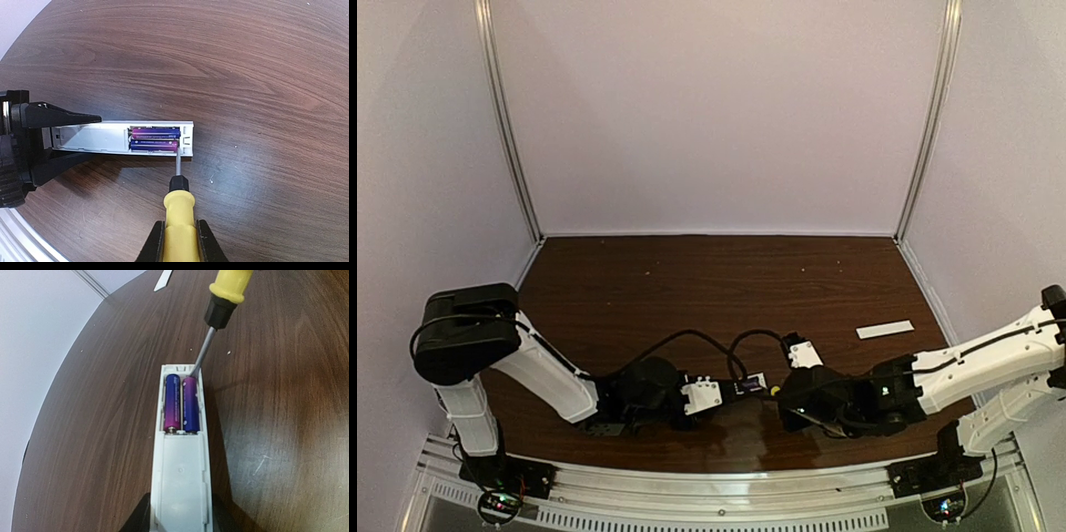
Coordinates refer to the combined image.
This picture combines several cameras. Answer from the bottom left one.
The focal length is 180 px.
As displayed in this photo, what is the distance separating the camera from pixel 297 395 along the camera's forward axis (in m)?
0.102

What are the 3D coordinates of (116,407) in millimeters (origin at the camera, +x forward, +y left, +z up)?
(204, 72, -2)

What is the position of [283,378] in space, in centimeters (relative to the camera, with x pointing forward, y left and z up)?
(11.2, -7.2, 1.9)

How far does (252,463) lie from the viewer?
4.00 inches

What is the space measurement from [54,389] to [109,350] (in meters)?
0.264

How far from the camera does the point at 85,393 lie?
0.274 metres

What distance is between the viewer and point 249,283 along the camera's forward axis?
0.177m

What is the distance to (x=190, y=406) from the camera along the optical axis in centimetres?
11.0

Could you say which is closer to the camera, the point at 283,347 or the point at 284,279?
the point at 283,347

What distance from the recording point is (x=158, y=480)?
84 mm

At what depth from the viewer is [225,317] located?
3.45 inches

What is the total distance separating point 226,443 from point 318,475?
2.47 inches

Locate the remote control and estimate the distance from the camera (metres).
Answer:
[180, 477], 0.084 metres

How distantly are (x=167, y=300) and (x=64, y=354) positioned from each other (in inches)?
18.15

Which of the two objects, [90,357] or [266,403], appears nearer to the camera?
[266,403]

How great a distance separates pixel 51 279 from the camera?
45.2cm

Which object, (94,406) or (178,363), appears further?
(94,406)

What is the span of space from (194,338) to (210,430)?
104mm
